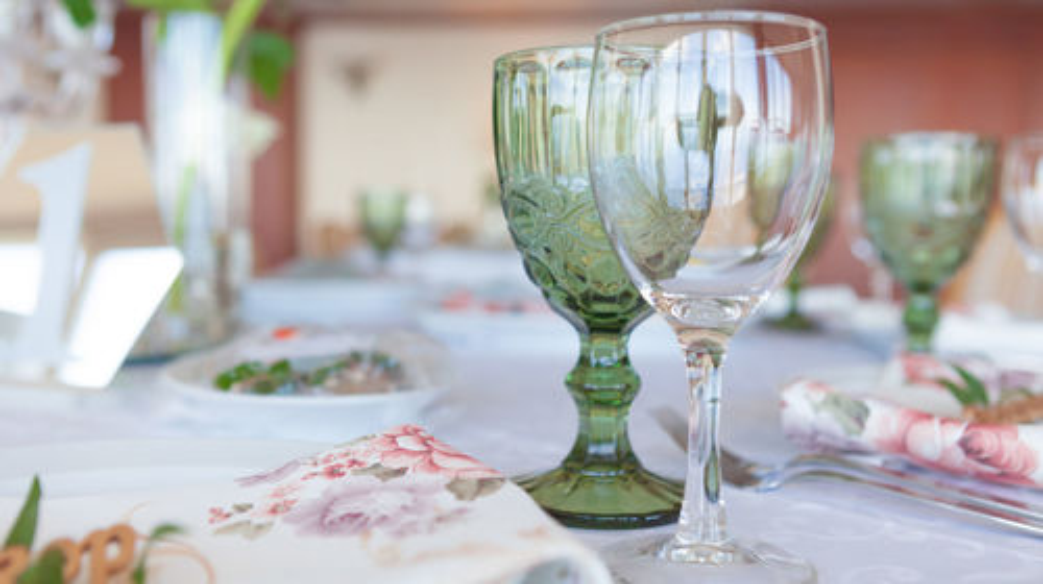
I'm curious how wide the blurred background glass seen at (925, 213) is. A rough figure will do. Answer in a sentence. Answer: It measures about 79 mm.
distance the blurred background glass seen at (925, 213) and the goblet foot seen at (605, 497)
A rough figure will do. Tell me briefly. Answer: Somewhere around 446 mm.
